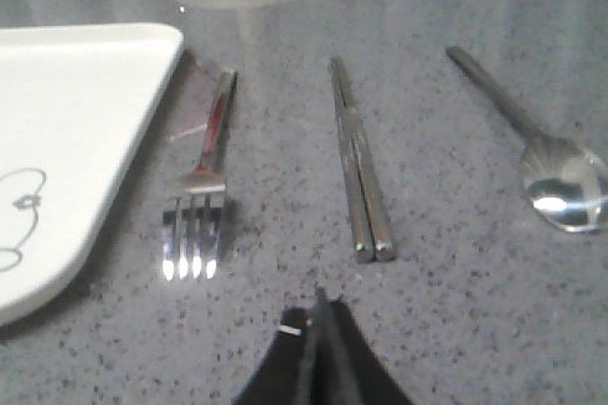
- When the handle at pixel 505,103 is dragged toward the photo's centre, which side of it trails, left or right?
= right
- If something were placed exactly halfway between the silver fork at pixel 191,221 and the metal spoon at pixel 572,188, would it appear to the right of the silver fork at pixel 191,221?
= yes
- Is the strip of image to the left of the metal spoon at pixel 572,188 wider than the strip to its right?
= yes
